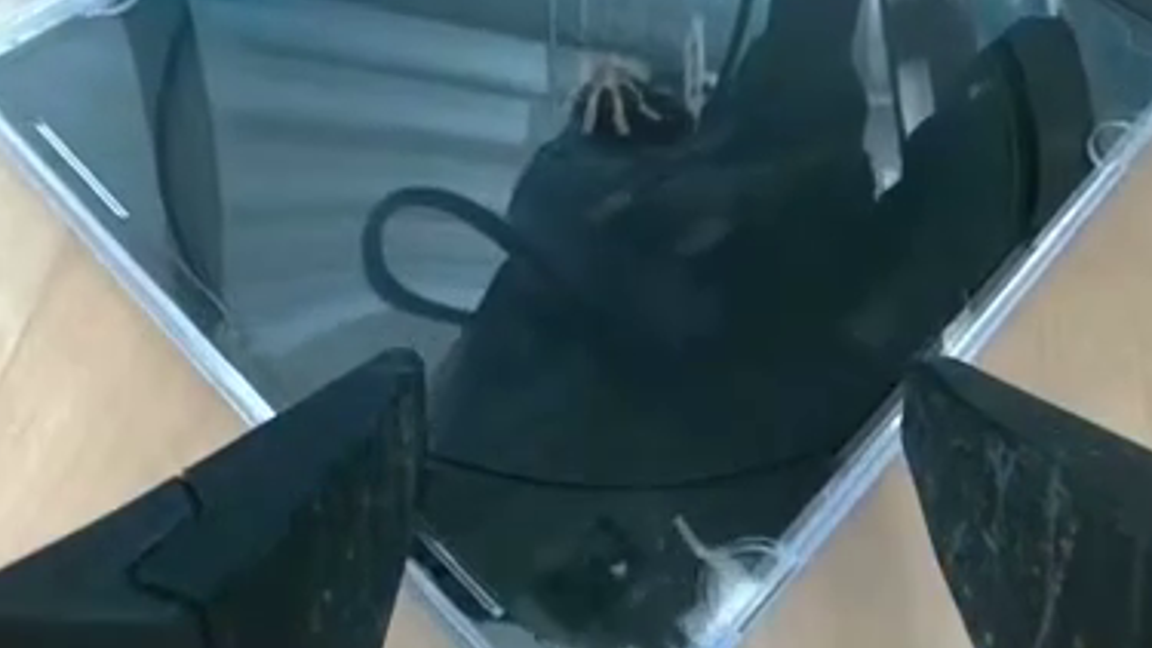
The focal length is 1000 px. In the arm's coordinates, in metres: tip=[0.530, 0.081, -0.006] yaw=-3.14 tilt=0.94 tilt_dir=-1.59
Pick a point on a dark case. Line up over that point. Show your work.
Dark case: pixel (585, 225)
Where the gripper would land: (641, 521)
Error right in the picture ≈ -0.009 m
Error up in the picture ≈ 0.048 m
Picture right, in the arm's axes = (cos(yaw), sin(yaw)) = (cos(-3.14), sin(-3.14)) = (-1.000, -0.002)
Picture up, in the arm's axes = (-sin(yaw), cos(yaw)) = (0.002, -1.000)
Move = error right × picture right + error up × picture up = -0.009 × (-1.000, -0.002) + 0.048 × (0.002, -1.000) = (0.009, -0.048) m
Target = tip + move = (0.530, 0.081) + (0.009, -0.048) = (0.539, 0.033) m
Distance to move = √(0.009² + (-0.048)²) = 0.049 m
Already lined up (within 0.02 m)? 0.049 ≥ 0.02, so no
